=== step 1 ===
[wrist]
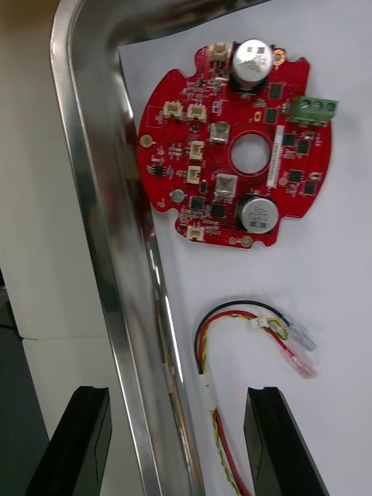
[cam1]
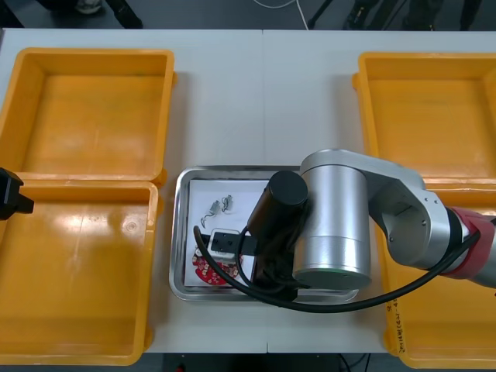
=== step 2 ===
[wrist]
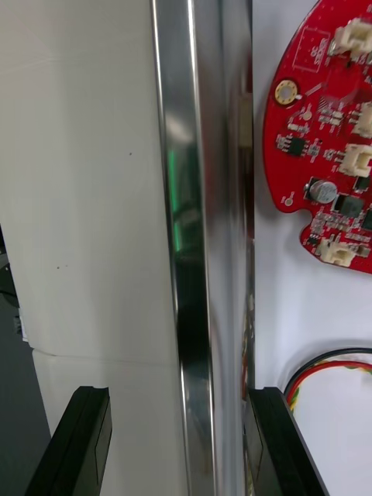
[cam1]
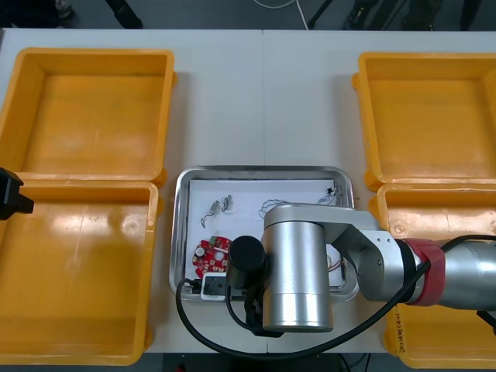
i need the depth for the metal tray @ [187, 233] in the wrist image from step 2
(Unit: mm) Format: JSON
{"value_mm": 86}
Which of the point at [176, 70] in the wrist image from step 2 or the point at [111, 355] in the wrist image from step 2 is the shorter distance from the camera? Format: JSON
{"value": "point at [176, 70] in the wrist image from step 2"}
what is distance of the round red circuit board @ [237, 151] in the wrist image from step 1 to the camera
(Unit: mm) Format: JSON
{"value_mm": 147}
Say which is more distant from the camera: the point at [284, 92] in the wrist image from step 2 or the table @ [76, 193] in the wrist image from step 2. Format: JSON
{"value": "table @ [76, 193] in the wrist image from step 2"}
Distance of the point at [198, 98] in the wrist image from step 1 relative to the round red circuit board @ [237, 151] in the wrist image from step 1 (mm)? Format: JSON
{"value_mm": 30}
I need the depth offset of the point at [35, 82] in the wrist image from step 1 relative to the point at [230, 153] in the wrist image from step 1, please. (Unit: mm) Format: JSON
{"value_mm": 24}
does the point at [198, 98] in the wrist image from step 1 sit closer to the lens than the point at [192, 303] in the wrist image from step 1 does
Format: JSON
{"value": true}
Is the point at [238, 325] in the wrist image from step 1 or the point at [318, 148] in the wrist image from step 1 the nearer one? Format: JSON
{"value": "point at [318, 148] in the wrist image from step 1"}
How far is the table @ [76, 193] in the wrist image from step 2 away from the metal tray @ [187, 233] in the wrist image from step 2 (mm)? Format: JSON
{"value_mm": 61}
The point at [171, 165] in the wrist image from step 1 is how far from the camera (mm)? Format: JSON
{"value_mm": 147}
